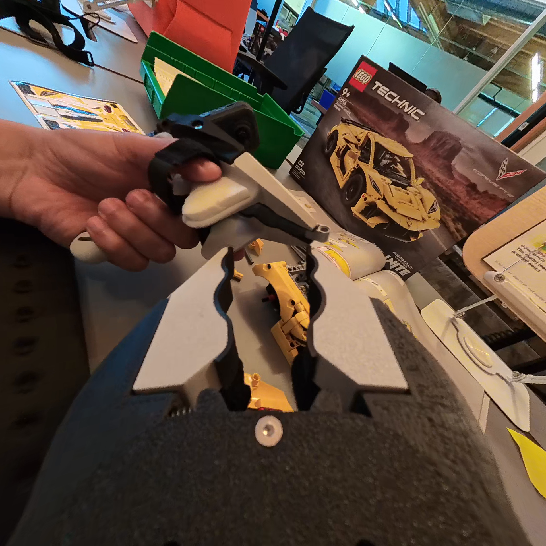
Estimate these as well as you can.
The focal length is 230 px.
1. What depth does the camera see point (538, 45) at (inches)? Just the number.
105.6
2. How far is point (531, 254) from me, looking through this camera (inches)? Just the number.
13.3
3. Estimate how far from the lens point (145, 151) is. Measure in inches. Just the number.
5.9
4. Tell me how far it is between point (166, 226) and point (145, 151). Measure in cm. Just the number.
4.9
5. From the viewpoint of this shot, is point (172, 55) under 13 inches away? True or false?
False
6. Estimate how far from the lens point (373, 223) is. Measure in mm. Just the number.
493
